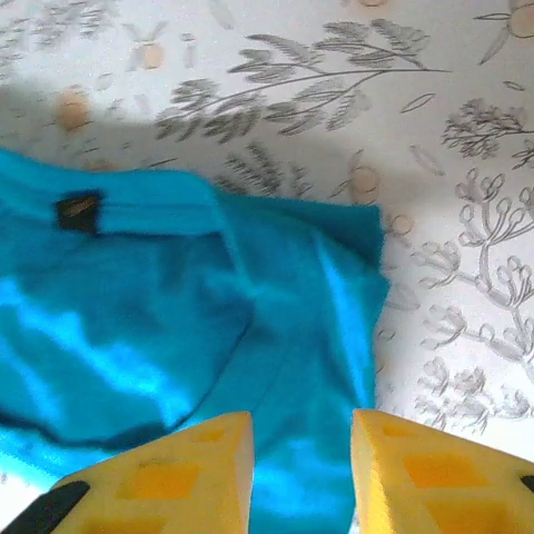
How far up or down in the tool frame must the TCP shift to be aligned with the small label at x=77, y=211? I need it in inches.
0.9 up
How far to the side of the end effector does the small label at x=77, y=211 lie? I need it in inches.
3.2 to the left
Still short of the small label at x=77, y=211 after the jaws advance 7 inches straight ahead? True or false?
False.
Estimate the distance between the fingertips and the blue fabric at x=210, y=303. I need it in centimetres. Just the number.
6.7
